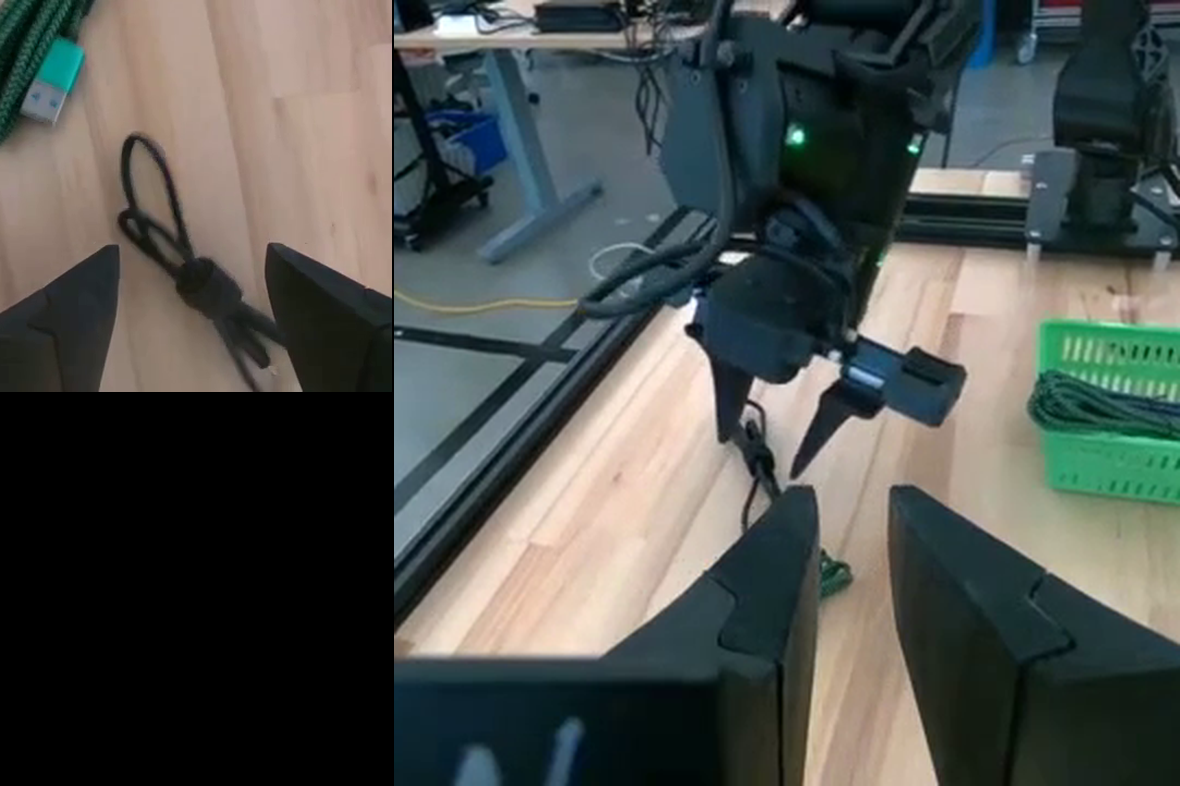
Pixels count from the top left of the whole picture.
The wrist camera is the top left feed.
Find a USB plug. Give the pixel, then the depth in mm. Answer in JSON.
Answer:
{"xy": [52, 88], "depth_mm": 116}

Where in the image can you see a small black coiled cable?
[209,288]

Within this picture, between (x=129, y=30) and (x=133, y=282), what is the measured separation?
0.10 metres

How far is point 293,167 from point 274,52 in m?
0.05

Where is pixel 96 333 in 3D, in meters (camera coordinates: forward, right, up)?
(0.076, -0.022, -0.031)

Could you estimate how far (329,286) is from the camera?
0.263 ft

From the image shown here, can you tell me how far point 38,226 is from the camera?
0.12 meters

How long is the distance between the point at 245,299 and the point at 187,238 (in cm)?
3.7

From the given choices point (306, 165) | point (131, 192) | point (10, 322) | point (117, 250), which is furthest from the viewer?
point (306, 165)

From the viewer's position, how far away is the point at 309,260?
9.6cm

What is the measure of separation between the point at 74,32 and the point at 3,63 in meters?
0.03

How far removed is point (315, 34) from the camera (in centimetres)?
16.6

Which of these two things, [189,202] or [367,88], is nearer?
[189,202]

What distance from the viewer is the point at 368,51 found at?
0.17 meters

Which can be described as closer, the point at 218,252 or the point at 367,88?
the point at 218,252

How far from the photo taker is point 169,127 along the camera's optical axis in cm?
14.0

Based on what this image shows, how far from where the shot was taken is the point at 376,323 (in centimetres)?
6.5

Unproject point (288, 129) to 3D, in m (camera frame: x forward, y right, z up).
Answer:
(0.159, 0.040, 0.029)

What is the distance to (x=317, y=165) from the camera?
163 mm
